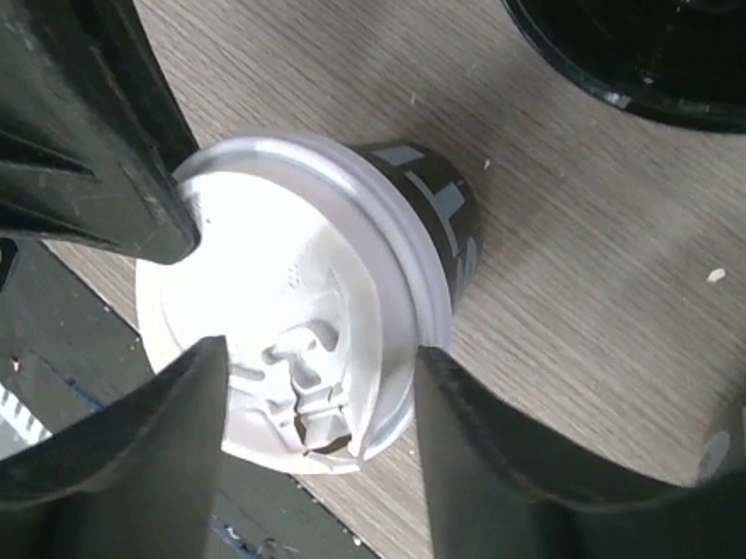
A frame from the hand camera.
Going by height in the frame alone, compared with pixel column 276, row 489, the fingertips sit higher.
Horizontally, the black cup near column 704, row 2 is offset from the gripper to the right.
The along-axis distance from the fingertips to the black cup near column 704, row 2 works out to 9.0 cm.
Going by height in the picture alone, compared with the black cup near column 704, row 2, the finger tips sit lower.
